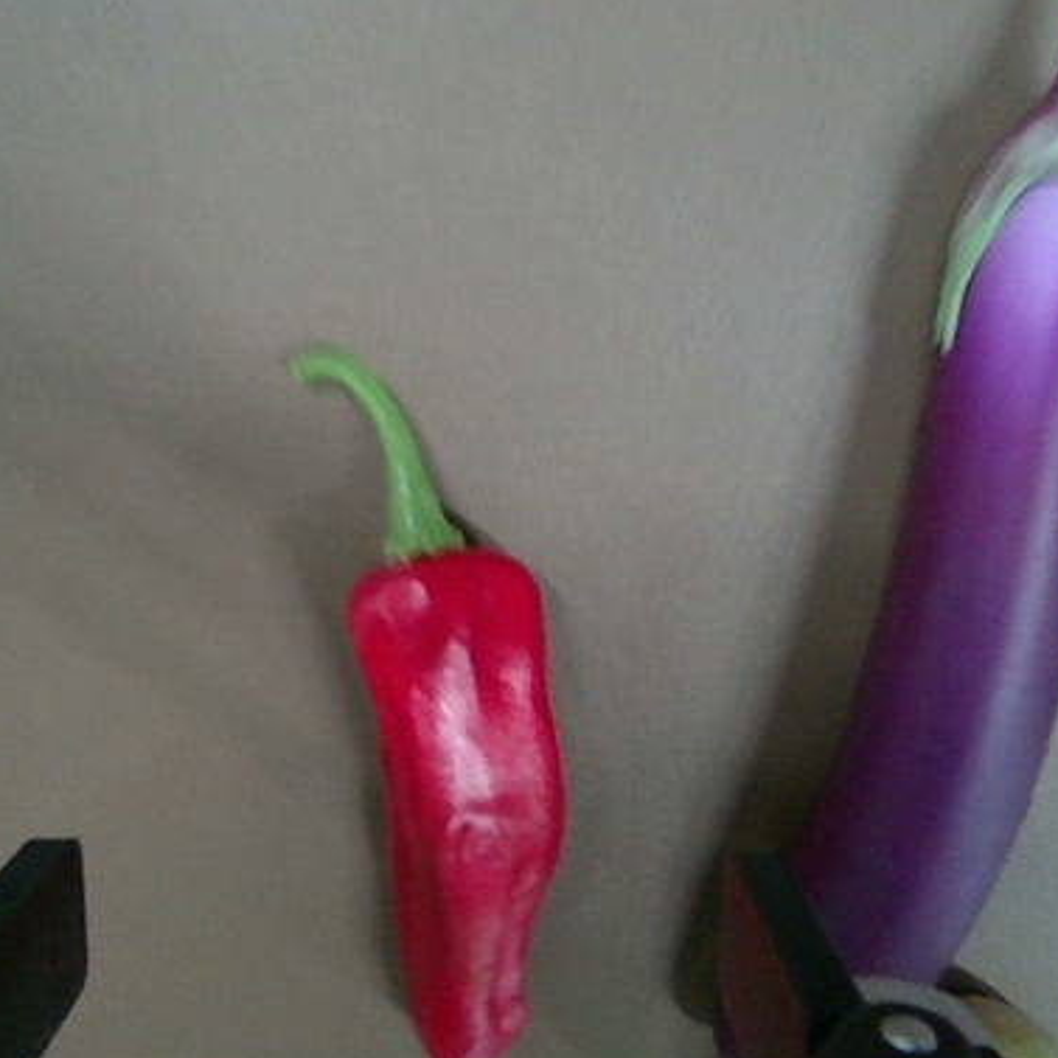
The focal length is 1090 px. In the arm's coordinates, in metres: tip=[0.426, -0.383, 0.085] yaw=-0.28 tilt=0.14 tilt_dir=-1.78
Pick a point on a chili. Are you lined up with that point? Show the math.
Chili: at (464, 801)
Spot straight below the gripper: (420, 737)
Gap right in the picture: about 0.010 m
Gap up in the picture: about -0.015 m
Picture right, in the arm's axes = (cos(yaw), sin(yaw)) = (cos(-0.28), sin(-0.28)) = (0.961, -0.276)
Picture up, in the arm's axes = (-sin(yaw), cos(yaw)) = (0.276, 0.961)
Move = gap right * picture right + gap up * picture up = 0.010 * (0.961, -0.276) + (-0.015) * (0.276, 0.961) = (0.005, -0.017) m
Goal = tip + move = (0.426, -0.383) + (0.005, -0.017) = (0.431, -0.400) m
Length of the move = sqrt(0.005^2 + (-0.017)^2) = 0.018 m
Lined up (within 0.02 m)? 0.018 < 0.02, so yes
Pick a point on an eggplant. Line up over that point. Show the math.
Eggplant: at (986, 630)
Spot straight below the gripper: (420, 737)
Gap right in the picture: about 0.116 m
Gap up in the picture: about 0.019 m
Picture right, in the arm's axes = (cos(yaw), sin(yaw)) = (cos(-0.28), sin(-0.28)) = (0.961, -0.276)
Picture up, in the arm's axes = (-sin(yaw), cos(yaw)) = (0.276, 0.961)
Move = gap right * picture right + gap up * picture up = 0.116 * (0.961, -0.276) + 0.019 * (0.276, 0.961) = (0.117, -0.014) m
Goal = tip + move = (0.426, -0.383) + (0.117, -0.014) = (0.543, -0.397) m
Length of the move = sqrt(0.117^2 + (-0.014)^2) = 0.118 m
Lined up to begin with (within 0.02 m)? 0.118 >= 0.02, so no
